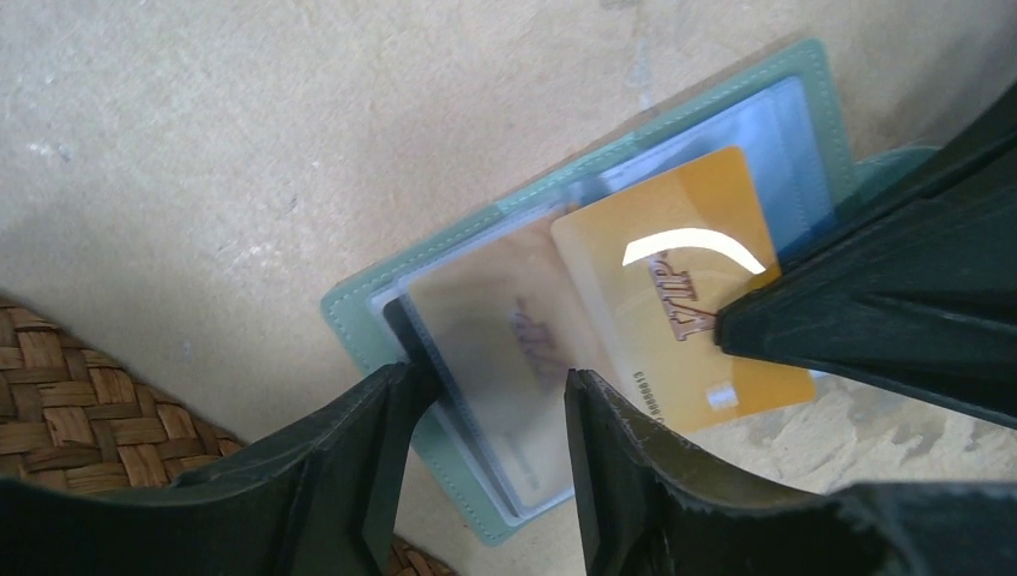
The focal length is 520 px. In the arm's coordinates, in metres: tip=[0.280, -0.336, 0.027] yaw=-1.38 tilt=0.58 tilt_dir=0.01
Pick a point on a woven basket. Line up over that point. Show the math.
Woven basket: at (100, 435)
Where the gripper would land: (486, 356)
Offset right in the image ≈ -0.094 m
Offset up in the image ≈ -0.003 m
Image right, in the arm's axes = (cos(yaw), sin(yaw)) = (cos(-1.38), sin(-1.38)) = (0.190, -0.982)
Image up, in the arm's axes = (-sin(yaw), cos(yaw)) = (0.982, 0.190)
Move = offset right * image right + offset up * image up = -0.094 * (0.190, -0.982) + (-0.003) * (0.982, 0.190) = (-0.021, 0.092) m
Goal = tip + move = (0.280, -0.336) + (-0.021, 0.092) = (0.259, -0.244) m
Length of the move = sqrt((-0.021)^2 + 0.092^2) = 0.094 m
Lined up to begin with (within 0.02 m)? 0.094 >= 0.02, so no
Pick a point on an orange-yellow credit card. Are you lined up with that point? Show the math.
Orange-yellow credit card: at (666, 249)
Where the gripper would land: (486, 356)
Offset right in the image ≈ 0.050 m
Offset up in the image ≈ 0.036 m
Image right, in the arm's axes = (cos(yaw), sin(yaw)) = (cos(-1.38), sin(-1.38)) = (0.190, -0.982)
Image up, in the arm's axes = (-sin(yaw), cos(yaw)) = (0.982, 0.190)
Move = offset right * image right + offset up * image up = 0.050 * (0.190, -0.982) + 0.036 * (0.982, 0.190) = (0.045, -0.042) m
Goal = tip + move = (0.280, -0.336) + (0.045, -0.042) = (0.325, -0.378) m
Length of the move = sqrt(0.045^2 + (-0.042)^2) = 0.062 m
Lined up (within 0.02 m)? 0.062 >= 0.02, so no
